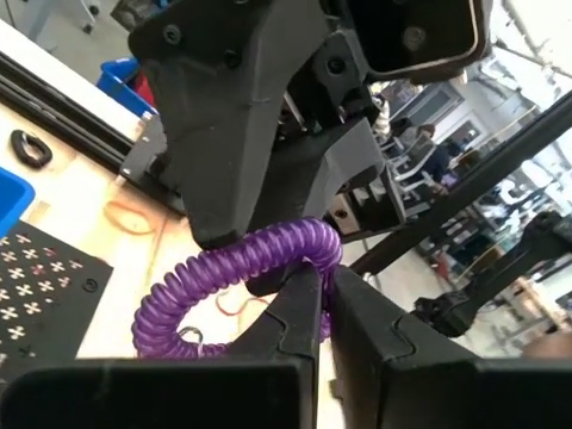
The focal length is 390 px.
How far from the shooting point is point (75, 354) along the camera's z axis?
0.206m

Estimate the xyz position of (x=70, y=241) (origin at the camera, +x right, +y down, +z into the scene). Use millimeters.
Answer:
(-234, 29, 419)

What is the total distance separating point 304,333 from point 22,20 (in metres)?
2.371

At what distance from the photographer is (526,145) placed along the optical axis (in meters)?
0.592

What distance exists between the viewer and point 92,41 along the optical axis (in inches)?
98.17

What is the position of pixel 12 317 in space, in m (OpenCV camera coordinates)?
(-0.139, 0.053, 0.195)

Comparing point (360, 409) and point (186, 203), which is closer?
point (360, 409)

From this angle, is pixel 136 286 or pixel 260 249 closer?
pixel 260 249

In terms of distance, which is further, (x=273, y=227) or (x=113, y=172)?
(x=113, y=172)

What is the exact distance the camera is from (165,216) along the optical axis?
0.563 m

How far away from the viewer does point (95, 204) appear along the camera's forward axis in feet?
1.571

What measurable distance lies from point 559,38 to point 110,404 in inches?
197.89

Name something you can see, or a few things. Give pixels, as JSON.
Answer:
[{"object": "purple coil ring", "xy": [244, 277]}]

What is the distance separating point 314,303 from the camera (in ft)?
0.258

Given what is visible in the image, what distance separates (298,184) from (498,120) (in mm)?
4894

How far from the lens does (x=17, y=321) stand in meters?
0.195

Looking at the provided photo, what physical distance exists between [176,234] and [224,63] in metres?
0.472

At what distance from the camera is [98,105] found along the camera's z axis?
0.616m
